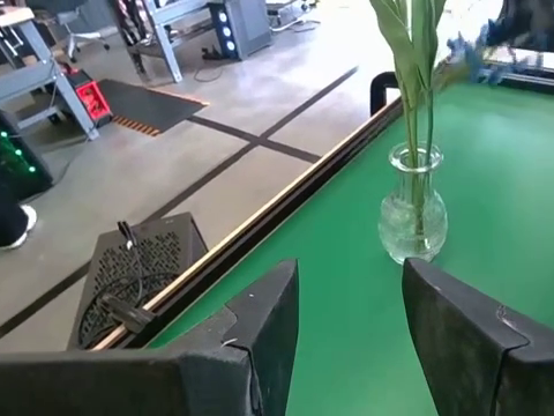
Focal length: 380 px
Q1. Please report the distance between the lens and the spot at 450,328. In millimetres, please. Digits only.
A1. 72

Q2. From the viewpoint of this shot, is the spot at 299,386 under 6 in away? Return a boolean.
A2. False

